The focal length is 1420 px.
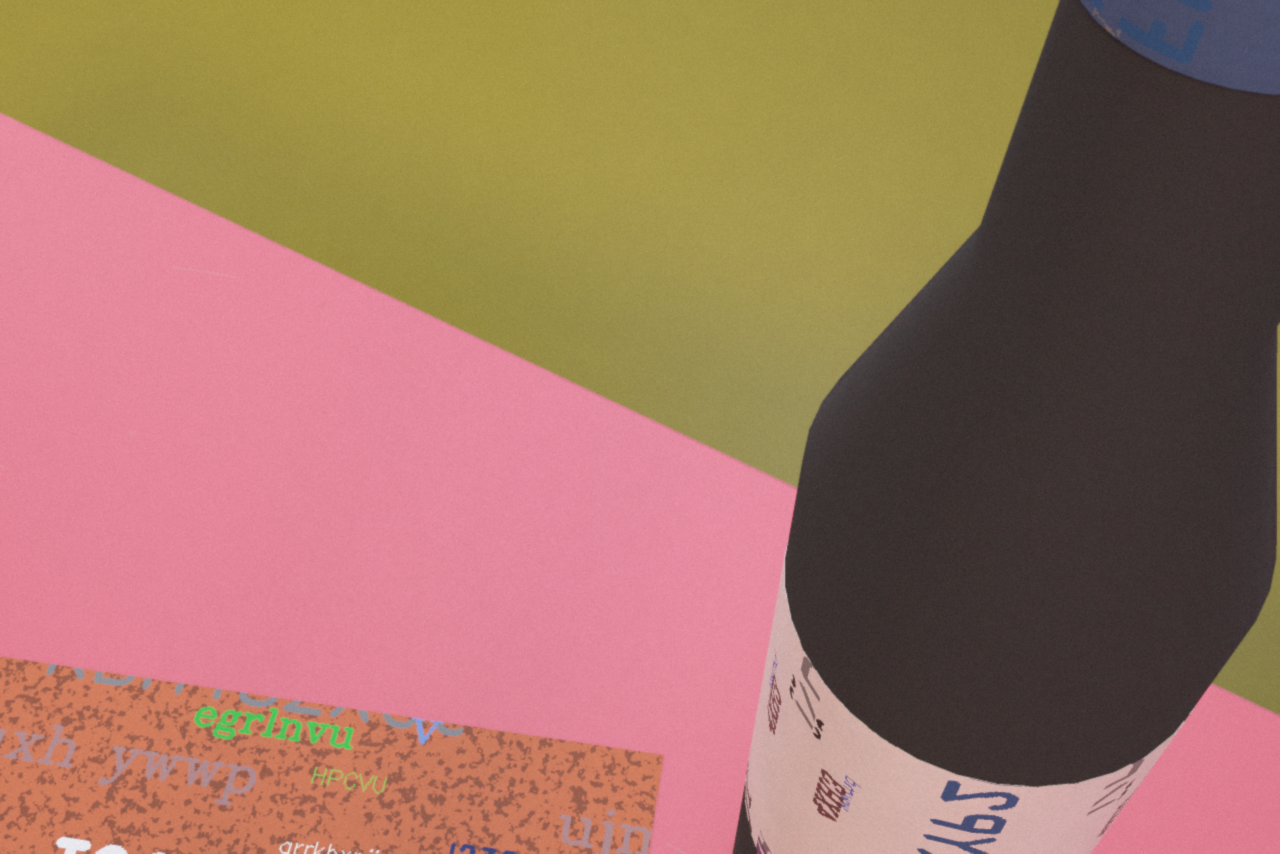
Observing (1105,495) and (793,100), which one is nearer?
(1105,495)

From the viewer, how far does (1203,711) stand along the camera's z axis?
1.033 ft

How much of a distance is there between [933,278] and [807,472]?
31mm

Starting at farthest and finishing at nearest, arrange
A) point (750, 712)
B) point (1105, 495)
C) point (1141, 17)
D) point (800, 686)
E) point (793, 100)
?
point (793, 100) → point (750, 712) → point (800, 686) → point (1105, 495) → point (1141, 17)

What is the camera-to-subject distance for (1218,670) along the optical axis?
17.2 cm

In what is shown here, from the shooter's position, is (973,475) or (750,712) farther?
(750,712)

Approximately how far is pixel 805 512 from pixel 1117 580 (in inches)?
1.61

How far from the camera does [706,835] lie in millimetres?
296

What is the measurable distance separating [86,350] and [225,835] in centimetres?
14.5

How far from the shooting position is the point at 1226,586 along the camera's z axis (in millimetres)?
160

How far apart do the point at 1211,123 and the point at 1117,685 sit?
72 millimetres

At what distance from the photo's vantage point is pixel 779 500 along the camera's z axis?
34.8cm

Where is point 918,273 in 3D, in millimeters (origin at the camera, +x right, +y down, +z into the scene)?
(249, -137, 1268)

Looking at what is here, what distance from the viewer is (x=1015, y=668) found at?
16.2 cm

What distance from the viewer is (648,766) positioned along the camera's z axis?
0.305 m

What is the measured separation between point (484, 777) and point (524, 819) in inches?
0.51

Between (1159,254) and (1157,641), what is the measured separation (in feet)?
0.172

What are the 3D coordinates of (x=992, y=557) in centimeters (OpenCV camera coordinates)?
(3.9, 1.4, 15.6)

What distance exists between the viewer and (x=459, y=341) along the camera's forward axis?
1.241ft

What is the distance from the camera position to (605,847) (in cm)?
29.4

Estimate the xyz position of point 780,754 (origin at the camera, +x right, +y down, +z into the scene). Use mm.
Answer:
(22, 51, 219)

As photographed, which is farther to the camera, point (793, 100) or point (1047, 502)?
point (793, 100)

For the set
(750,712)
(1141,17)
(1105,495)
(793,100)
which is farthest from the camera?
(793,100)
